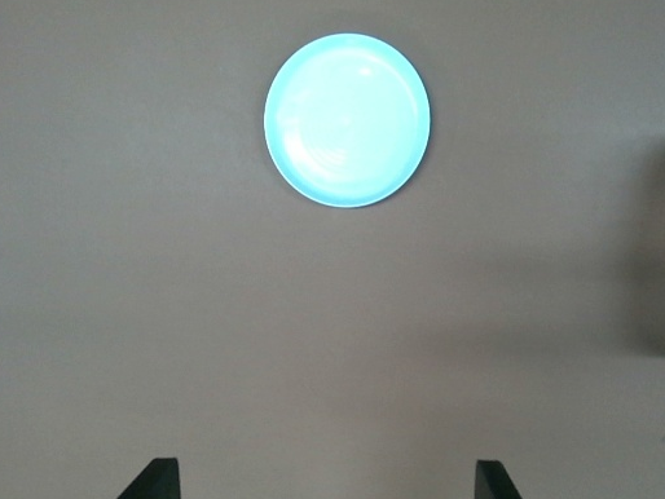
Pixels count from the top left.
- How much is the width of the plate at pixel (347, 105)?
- Approximately 18.6 cm.
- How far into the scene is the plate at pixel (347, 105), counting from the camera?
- Looks like 56.4 cm.
